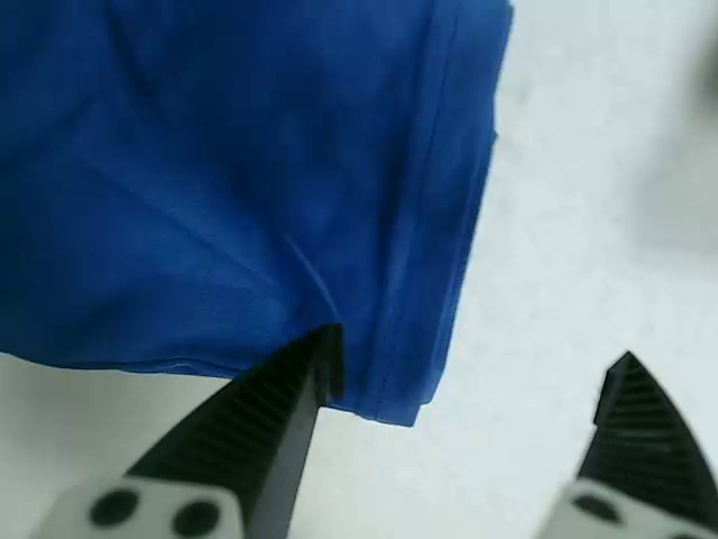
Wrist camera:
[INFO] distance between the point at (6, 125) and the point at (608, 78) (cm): 18.5
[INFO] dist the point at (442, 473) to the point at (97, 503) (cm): 16.5
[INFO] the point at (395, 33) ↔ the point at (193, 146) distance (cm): 7.1
